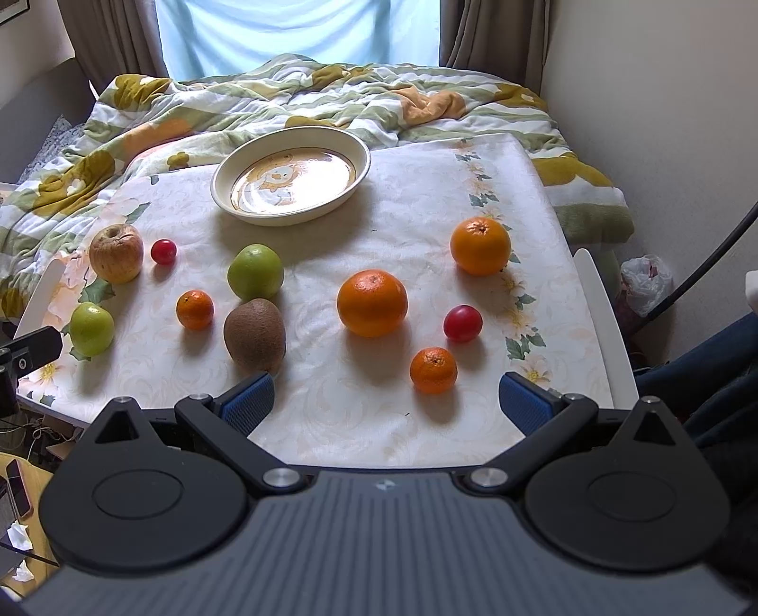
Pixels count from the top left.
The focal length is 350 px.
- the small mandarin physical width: 35 millimeters
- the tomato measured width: 33 millimeters
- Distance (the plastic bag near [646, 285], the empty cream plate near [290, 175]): 757 millimeters
